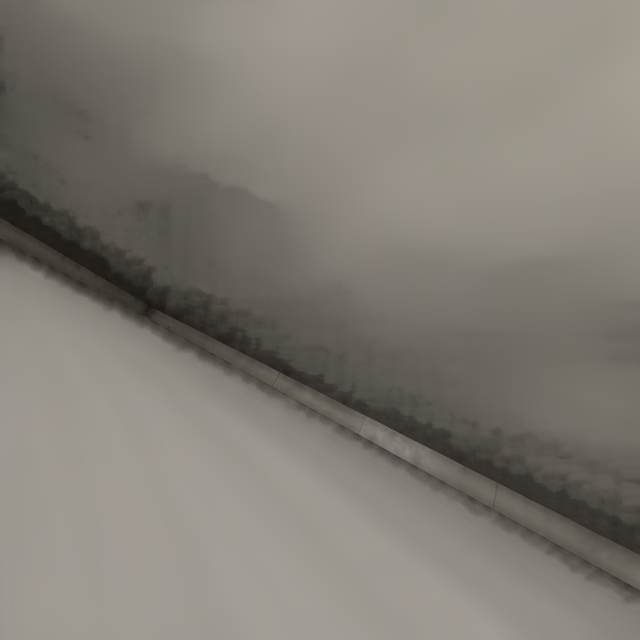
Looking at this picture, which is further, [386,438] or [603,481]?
[386,438]

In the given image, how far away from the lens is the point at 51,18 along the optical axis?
0.309ft

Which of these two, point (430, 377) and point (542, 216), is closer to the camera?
point (542, 216)

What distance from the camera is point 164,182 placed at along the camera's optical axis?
0.162 m

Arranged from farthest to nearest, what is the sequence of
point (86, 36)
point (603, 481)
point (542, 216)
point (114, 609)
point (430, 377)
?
point (603, 481) → point (430, 377) → point (86, 36) → point (542, 216) → point (114, 609)

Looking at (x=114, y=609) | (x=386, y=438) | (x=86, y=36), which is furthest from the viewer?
(x=386, y=438)

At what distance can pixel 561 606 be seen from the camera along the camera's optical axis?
0.214ft

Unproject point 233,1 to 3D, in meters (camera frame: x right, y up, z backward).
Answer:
(-0.024, 0.090, -0.064)

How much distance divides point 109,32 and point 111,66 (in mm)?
17

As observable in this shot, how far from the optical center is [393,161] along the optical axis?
80 mm

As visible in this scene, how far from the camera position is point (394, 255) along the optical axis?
4.65 inches

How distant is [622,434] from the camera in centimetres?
16.4

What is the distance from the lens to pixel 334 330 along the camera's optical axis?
264 millimetres

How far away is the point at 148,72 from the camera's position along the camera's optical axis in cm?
9.5

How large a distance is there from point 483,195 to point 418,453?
1.287 m

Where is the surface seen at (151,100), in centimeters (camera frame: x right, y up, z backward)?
(-7.9, 10.3, -10.6)

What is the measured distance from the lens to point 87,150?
174 mm

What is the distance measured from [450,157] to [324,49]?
0.156 ft

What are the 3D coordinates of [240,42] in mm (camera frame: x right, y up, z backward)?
(-25, 87, -71)

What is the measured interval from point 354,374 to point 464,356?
0.267 m

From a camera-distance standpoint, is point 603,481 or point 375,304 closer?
point 375,304

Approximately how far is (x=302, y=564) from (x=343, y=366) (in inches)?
15.43

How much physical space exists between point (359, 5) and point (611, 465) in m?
0.391
